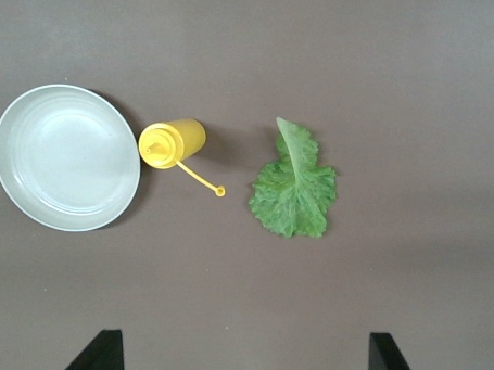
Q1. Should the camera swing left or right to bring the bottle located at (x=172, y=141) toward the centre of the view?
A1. left

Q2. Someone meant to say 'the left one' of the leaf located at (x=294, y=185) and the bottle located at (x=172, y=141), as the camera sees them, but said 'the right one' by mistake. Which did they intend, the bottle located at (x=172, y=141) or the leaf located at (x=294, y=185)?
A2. the bottle

